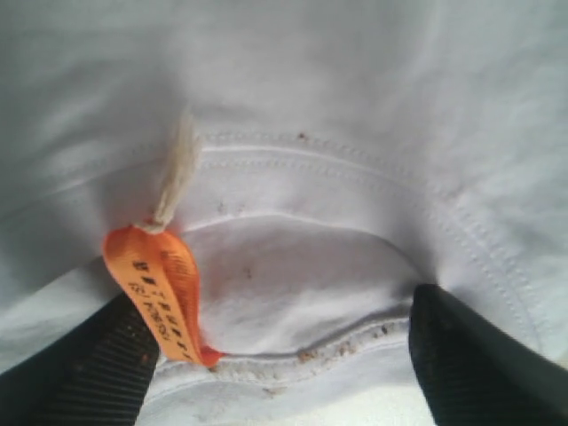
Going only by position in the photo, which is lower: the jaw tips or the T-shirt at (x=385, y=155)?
the jaw tips
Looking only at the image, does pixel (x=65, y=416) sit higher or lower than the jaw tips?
lower
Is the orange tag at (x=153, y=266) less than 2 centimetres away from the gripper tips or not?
no
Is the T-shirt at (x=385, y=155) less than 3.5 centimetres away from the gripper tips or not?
no
